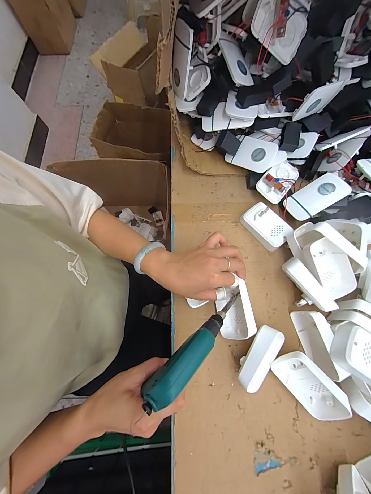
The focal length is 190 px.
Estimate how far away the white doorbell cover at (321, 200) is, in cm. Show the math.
Endpoints: (288, 213), (343, 180)
Real size ≈ 11.8 cm
Size in pixels = sqrt((343 - 288)^2 + (213 - 180)^2) = 64 px
Distance = focal length * real size / size in pixels = 190 * 11.8 / 64 = 35.0 cm
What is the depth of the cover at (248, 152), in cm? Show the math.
Endpoints: (225, 154), (270, 166)
Real size ≈ 9.2 cm
Size in pixels = sqrt((270 - 225)^2 + (166 - 154)^2) = 47 px
Distance = focal length * real size / size in pixels = 190 * 9.2 / 47 = 37.2 cm
